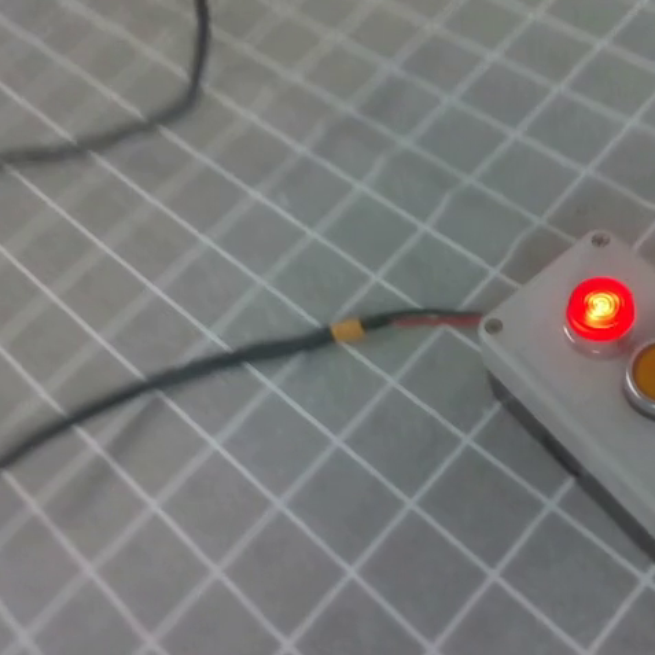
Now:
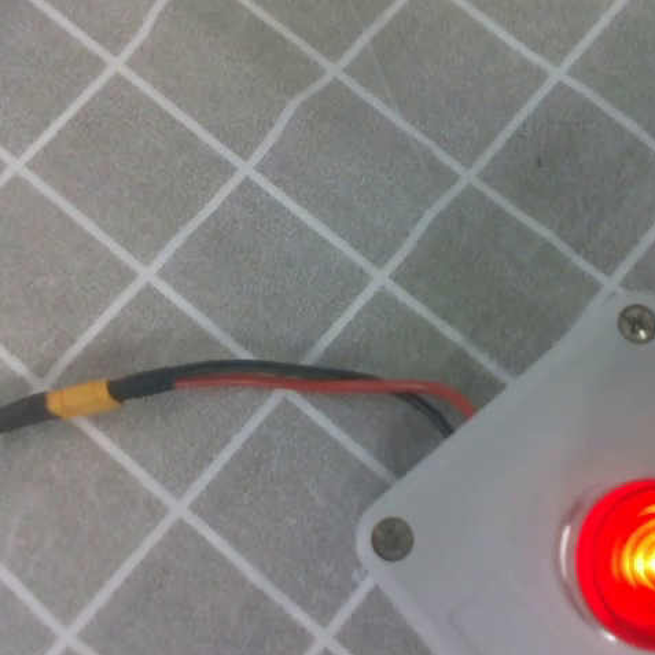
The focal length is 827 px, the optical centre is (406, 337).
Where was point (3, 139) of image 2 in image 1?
[305, 222]
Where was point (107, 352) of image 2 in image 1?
[356, 312]
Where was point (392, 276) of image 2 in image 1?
[500, 271]
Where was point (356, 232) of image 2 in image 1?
[481, 252]
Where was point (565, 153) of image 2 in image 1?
[591, 208]
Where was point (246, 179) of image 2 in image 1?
[425, 231]
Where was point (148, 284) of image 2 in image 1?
[377, 282]
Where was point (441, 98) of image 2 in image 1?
[525, 187]
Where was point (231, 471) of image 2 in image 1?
[418, 364]
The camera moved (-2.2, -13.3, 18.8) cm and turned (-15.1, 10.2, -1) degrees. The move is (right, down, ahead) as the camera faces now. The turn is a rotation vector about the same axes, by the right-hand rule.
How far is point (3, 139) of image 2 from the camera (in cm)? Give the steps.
In image 1: (305, 222)
Lens distortion: small
With the camera's turn undone = (305, 222) rotated by (15.1, -10.2, 1) degrees = (140, -28)
Parallax in y = -28 - 139 = -167 px
Pixels from centre = -28 - 337 = -365 px
Depth = (focal length * move down - pixels from centre * move ahead) / parallax = (827 * (-13.3) - (-365) * 18.8) / (-167) = (-10999.1 - (-6862)) / (-167) = -4137.1 / (-167) = 24.8 cm
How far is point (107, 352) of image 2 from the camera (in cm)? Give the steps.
In image 1: (356, 312)
Lens distortion: small
With the camera's turn undone = (356, 312) rotated by (15.1, -10.2, 1) degrees = (201, 80)
Parallax in y = 80 - 352 = -272 px
Pixels from centre = 80 - 337 = -257 px
Depth = (focal length * move down - pixels from centre * move ahead) / parallax = (827 * (-13.3) - (-257) * 18.8) / (-272) = (-10999.1 - (-4831.6)) / (-272) = -6167.5 / (-272) = 22.7 cm
